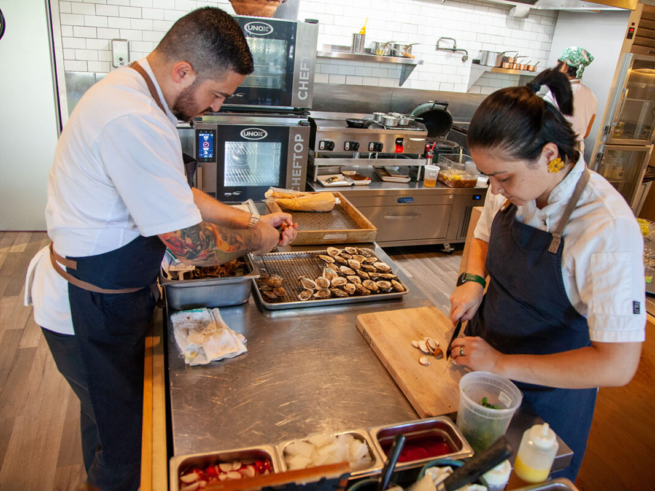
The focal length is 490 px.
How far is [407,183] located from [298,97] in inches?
55.4

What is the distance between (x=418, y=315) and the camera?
187 cm

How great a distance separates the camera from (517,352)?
1593mm

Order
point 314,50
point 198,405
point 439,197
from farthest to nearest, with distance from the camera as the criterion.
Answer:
point 439,197 → point 314,50 → point 198,405

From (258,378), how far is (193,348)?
0.80ft

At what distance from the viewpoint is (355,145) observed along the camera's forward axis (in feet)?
14.7

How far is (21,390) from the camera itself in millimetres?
2890

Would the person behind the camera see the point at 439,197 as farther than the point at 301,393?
Yes

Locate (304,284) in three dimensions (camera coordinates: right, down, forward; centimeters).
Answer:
(-10, 16, 202)

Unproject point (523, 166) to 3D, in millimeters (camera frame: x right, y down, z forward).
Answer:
(533, -216, 1333)

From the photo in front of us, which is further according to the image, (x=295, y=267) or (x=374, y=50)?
(x=374, y=50)

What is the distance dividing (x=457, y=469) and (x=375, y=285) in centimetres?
107

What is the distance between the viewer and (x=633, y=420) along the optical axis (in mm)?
2388

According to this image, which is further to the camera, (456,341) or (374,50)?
(374,50)

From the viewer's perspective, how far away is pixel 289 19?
15.6 ft

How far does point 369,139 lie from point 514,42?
2.54m

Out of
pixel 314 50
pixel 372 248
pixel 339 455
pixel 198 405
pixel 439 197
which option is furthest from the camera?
pixel 439 197

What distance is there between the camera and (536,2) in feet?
11.7

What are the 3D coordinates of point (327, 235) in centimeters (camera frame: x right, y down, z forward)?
(0, -5, 241)

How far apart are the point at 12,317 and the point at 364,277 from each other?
2.81 m

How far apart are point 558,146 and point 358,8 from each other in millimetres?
4153

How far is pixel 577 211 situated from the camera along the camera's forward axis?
4.49 ft

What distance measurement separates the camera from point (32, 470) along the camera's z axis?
239 cm
